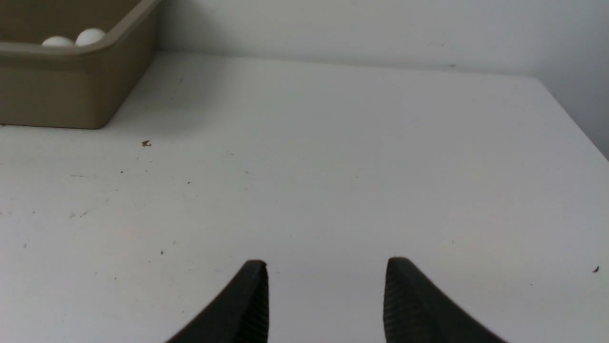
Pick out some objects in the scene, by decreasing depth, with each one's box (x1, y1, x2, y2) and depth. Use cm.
white round object: [75, 28, 106, 46], 49.4 cm
white round object: [42, 36, 74, 47], 47.5 cm
brown plastic bin: [0, 0, 160, 129], 37.6 cm

